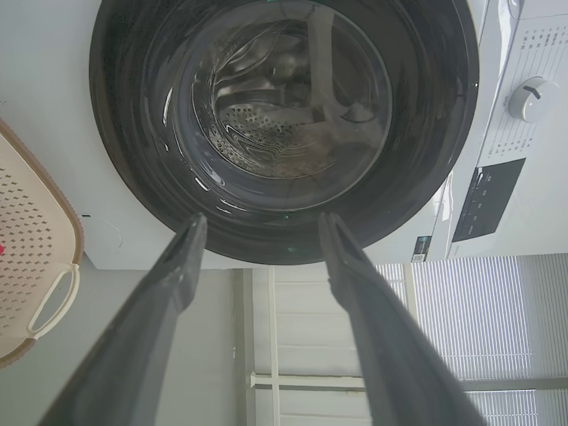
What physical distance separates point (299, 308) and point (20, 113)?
192.9 cm

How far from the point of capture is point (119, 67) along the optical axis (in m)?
0.351

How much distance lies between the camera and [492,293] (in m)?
1.800

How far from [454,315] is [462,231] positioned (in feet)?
5.180

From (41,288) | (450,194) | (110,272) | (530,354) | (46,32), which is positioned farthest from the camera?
(530,354)

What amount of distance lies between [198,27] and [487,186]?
498mm

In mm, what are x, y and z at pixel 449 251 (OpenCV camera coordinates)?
(312, 72, 564)

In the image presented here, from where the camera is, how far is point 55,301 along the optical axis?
41.5cm

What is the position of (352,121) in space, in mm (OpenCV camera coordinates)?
(102, -136, 436)

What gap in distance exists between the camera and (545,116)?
399 millimetres

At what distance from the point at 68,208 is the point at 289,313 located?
1839 mm

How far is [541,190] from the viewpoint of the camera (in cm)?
50.6

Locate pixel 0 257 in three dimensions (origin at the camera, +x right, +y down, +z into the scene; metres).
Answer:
(-0.451, 0.071, 0.428)

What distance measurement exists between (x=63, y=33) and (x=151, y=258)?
1.383 ft

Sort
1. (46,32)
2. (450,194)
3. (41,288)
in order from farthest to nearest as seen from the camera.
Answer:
(450,194) > (41,288) > (46,32)

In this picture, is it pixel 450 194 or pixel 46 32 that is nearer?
pixel 46 32

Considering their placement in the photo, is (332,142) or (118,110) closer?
(118,110)

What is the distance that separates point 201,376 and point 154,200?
1.116m

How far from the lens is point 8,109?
41.1cm

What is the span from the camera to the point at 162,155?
1.397 feet

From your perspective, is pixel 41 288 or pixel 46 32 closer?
pixel 46 32

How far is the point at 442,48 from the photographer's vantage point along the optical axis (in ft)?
1.081

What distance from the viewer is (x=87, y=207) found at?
20.71 inches
